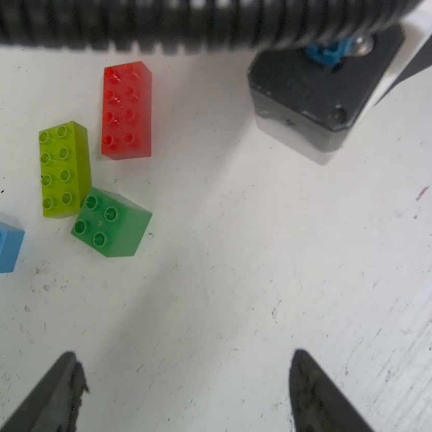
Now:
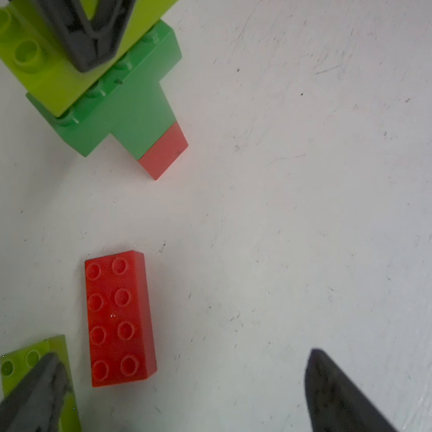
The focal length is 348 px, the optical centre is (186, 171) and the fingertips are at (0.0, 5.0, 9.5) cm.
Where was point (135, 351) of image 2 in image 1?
[134, 131]
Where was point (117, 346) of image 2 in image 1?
[122, 126]
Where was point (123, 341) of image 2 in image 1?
[127, 123]
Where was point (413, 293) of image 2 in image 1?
[363, 111]
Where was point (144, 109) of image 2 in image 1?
out of view
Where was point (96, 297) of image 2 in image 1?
[111, 94]
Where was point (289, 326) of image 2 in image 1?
[257, 131]
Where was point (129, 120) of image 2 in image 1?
out of view
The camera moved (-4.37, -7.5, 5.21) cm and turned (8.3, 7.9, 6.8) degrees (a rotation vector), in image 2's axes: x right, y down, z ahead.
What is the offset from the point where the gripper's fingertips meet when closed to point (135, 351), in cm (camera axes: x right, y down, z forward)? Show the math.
Match in image 1: (134, 131)
Lens distortion: small, but non-square pixels can throw off triangulation
Depth ≈ 18.7 cm
Right of the camera ≈ -2.8 cm
Down from the camera ≈ 9.1 cm
From the fingertips = (right, down, depth) - fingertips = (-2.8, 9.1, 18.7) - (0.0, 5.0, 9.5) = (-2.8, 4.1, 9.2) cm
Between the fingers? no
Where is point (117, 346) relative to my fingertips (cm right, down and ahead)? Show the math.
Match in image 1: (122, 126)
Lens distortion: small, but non-square pixels can throw off triangulation
Depth ≈ 19.1 cm
Right of the camera ≈ -3.8 cm
Down from the camera ≈ 9.0 cm
From the fingertips = (right, down, depth) - fingertips = (-3.8, 9.0, 19.1) - (0.0, 5.0, 9.5) = (-3.8, 4.0, 9.6) cm
Between the fingers? no
